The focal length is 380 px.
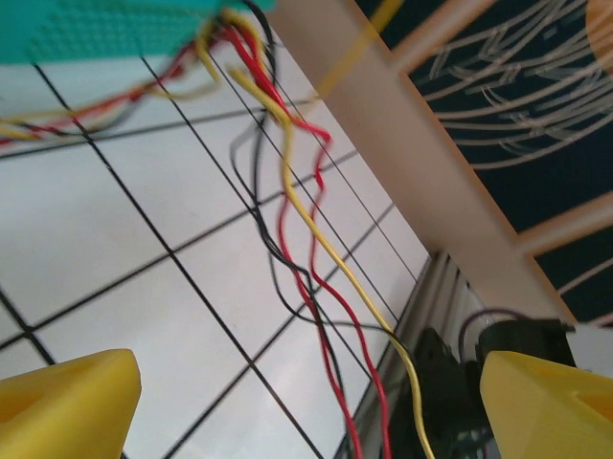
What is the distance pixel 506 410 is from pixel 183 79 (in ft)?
1.272

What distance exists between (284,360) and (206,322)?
7.4 centimetres

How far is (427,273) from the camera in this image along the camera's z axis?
1.853 feet

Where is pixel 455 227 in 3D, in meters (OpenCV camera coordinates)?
(0.253, -0.008, 0.635)

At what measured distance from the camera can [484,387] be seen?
0.095 meters

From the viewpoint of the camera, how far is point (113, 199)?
263 millimetres

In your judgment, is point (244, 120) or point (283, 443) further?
point (244, 120)

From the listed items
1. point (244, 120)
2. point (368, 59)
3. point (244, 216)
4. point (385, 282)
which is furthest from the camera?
point (368, 59)

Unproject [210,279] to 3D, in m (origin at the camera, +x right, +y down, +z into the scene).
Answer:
(-0.072, 0.037, 0.289)

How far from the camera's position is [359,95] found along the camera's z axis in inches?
24.63

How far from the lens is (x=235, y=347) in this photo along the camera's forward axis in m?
0.276

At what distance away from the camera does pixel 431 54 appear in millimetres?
560

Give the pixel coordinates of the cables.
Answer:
[312, 267]

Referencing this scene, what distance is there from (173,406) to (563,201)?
0.582 metres

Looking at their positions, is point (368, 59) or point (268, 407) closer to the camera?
point (268, 407)

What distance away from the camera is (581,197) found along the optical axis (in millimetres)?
538

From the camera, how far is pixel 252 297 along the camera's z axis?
0.309 meters

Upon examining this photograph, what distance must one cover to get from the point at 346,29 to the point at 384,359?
0.499 meters
